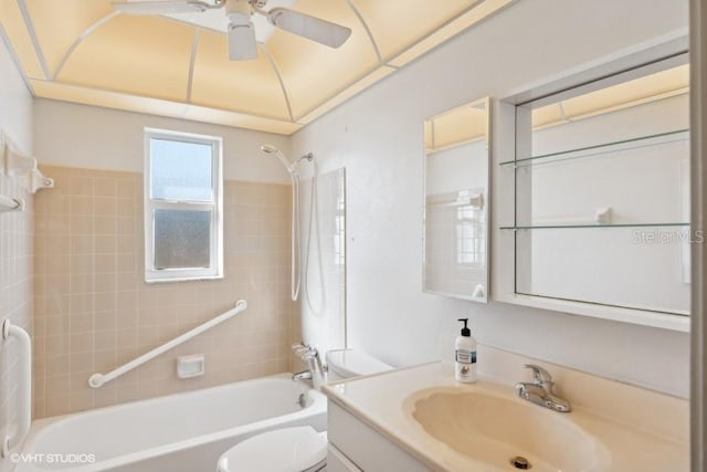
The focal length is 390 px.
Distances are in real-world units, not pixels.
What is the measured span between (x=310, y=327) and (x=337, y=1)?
6.46 feet

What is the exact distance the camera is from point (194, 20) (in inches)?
80.5

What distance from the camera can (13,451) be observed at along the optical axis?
169 cm

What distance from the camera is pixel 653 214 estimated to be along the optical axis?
1.03 metres

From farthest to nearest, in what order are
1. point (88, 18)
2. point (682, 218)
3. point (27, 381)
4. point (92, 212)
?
point (92, 212)
point (88, 18)
point (27, 381)
point (682, 218)

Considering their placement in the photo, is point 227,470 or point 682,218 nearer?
point 682,218

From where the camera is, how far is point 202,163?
9.00ft

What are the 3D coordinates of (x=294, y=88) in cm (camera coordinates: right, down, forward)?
(-38, -94, 249)

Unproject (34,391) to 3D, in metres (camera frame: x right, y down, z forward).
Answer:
(-1.78, 0.87, 2.18)

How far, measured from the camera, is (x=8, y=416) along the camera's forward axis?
1.67m

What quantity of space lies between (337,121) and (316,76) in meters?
0.28

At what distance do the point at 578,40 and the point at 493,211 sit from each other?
1.87ft

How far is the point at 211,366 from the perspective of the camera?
2.67m

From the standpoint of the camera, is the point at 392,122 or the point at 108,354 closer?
the point at 392,122

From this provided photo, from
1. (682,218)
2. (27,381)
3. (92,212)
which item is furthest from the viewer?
(92,212)

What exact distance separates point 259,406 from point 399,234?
1.68 metres

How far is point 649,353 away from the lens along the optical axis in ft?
3.31

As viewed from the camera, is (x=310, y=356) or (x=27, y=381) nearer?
(x=27, y=381)

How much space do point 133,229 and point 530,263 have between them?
7.47ft

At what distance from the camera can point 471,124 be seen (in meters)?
1.48

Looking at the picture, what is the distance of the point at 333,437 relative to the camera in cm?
127

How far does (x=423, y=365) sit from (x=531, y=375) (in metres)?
0.41

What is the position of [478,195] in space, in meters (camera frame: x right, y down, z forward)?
(0.46, -0.15, 1.44)
